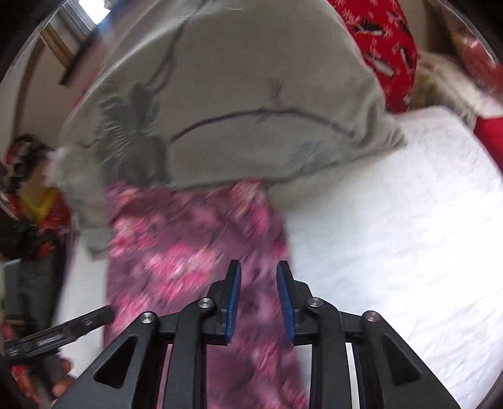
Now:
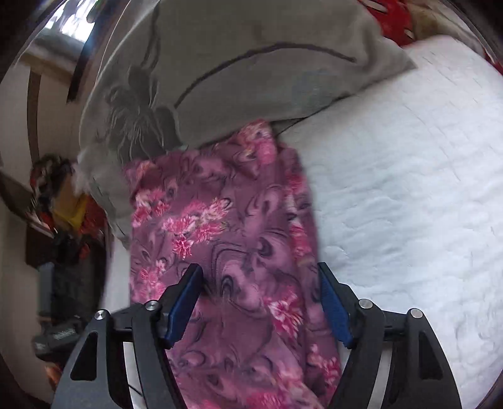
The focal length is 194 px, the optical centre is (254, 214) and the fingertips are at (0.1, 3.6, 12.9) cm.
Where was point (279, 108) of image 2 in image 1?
[273, 170]
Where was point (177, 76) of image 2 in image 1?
[181, 111]
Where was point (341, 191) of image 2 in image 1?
[316, 261]
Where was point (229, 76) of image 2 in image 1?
[235, 128]
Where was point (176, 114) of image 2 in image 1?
[171, 149]
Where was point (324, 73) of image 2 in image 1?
[322, 144]
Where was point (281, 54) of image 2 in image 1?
[289, 120]
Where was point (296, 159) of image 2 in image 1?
[282, 224]
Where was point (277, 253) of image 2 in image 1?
[261, 308]
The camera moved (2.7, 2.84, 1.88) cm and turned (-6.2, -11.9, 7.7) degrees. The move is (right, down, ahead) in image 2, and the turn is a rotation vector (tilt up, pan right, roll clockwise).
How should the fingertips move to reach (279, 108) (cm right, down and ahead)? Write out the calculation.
In image 1: (273, 170)
Lens distortion: too large to triangulate
Depth by eye ≈ 16.8 cm
Right of the camera ≈ 2.5 cm
Down from the camera ≈ -10.4 cm
From the fingertips = (right, down, depth) − fingertips = (2.5, -10.4, 16.8) − (0.1, 3.6, 12.9) = (2.4, -14.0, 3.9) cm
Would the fingertips close on that exact spot? no
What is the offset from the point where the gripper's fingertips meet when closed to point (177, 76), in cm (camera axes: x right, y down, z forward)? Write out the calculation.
In image 1: (181, 111)
Lens distortion: too large to triangulate
Depth by eye ≈ 15.5 cm
Right of the camera ≈ -8.1 cm
Down from the camera ≈ -14.6 cm
From the fingertips = (right, down, depth) − fingertips = (-8.1, -14.6, 15.5) − (0.1, 3.6, 12.9) = (-8.2, -18.2, 2.6) cm
Would the fingertips close on that exact spot? no
